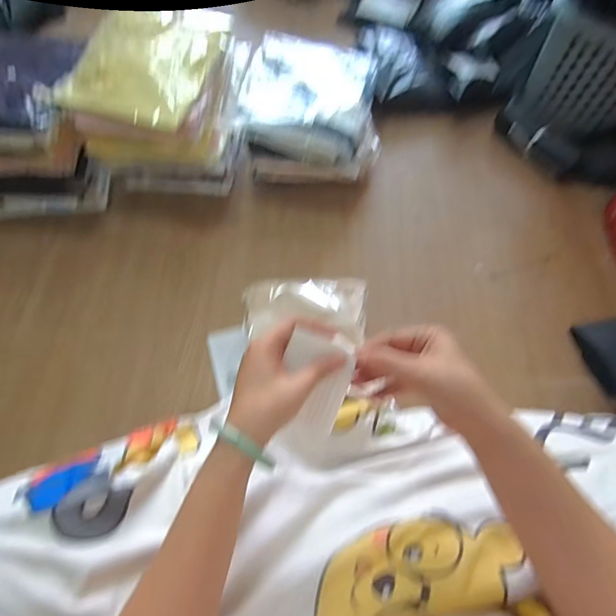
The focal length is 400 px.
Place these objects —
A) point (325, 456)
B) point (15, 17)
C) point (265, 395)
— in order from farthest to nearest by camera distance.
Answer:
point (15, 17) → point (325, 456) → point (265, 395)

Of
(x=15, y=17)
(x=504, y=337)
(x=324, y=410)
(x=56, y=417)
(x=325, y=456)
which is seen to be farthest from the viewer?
(x=15, y=17)

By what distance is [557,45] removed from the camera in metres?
0.864

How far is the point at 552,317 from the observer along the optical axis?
739 millimetres

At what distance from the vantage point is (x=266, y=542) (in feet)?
1.332

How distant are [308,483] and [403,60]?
3.188 feet

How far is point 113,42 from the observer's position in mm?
699

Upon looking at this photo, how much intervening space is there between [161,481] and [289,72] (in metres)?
0.779

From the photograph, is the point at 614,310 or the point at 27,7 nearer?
the point at 614,310

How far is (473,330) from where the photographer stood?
0.729 meters

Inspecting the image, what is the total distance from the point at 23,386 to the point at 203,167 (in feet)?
1.570

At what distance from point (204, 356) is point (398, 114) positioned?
2.544ft

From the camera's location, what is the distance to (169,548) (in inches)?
11.86

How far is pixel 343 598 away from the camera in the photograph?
351 mm

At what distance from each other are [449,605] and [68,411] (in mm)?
595

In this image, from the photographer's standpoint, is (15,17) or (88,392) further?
(15,17)

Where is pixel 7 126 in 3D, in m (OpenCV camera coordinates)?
(-0.476, -0.287, 0.633)

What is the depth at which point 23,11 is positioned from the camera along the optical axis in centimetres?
100.9

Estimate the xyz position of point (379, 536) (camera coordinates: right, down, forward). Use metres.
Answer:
(0.070, 0.224, 0.390)

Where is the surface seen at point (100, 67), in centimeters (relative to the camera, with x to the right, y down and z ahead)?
(-35.3, -40.8, 67.8)

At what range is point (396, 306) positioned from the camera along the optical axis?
73.4 cm

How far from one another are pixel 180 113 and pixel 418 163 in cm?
51.5
